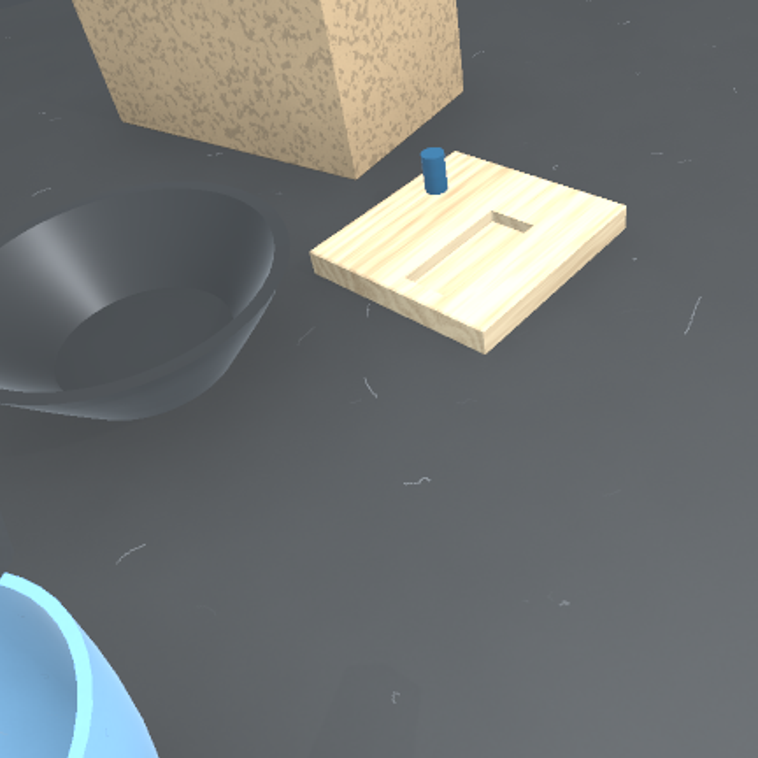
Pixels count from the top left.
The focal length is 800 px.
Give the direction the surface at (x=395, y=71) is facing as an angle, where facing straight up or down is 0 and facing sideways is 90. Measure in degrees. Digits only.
90
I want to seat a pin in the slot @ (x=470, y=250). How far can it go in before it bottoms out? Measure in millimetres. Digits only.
4
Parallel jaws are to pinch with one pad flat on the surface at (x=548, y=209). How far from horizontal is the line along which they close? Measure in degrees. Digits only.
90
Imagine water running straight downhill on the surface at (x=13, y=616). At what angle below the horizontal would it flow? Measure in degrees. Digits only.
88
